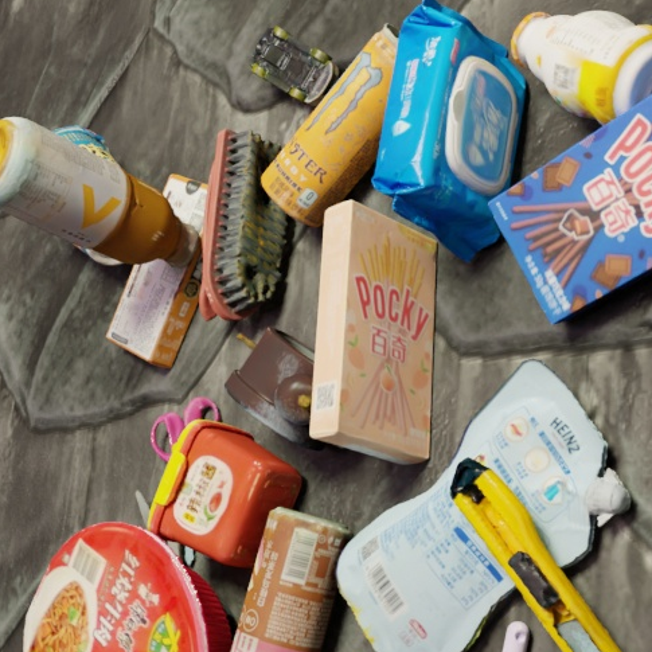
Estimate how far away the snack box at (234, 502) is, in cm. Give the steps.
Edge pixels: (172, 446), (294, 506)
True size parallel to the image plane ≈ 9.6 cm
Size in the image = √((294 - 172)² + (506 - 446)²) = 136 px
Focal length ≈ 1230 px
Distance from the camera = focal length · true size / size in the image = 1230 · 9.6 / 136 = 86.8 cm
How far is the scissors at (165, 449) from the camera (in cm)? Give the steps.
Edge pixels: (205, 396), (175, 553)
True size parallel to the image plane ≈ 12.3 cm
Size in the image = √((205 - 175)² + (553 - 396)²) = 160 px
Distance from the camera = focal length · true size / size in the image = 1230 · 12.3 / 160 = 94.6 cm
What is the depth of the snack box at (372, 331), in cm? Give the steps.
Edge pixels: (382, 213), (367, 455)
True size parallel to the image plane ≈ 15.7 cm
Size in the image = √((382 - 367)² + (455 - 213)²) = 242 px
Distance from the camera = focal length · true size / size in the image = 1230 · 15.7 / 242 = 79.8 cm
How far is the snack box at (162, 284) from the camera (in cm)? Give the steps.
Edge pixels: (205, 184), (135, 357)
True size parallel to the image plane ≈ 15.6 cm
Size in the image = √((205 - 135)² + (357 - 184)²) = 187 px
Distance from the camera = focal length · true size / size in the image = 1230 · 15.6 / 187 = 102.6 cm
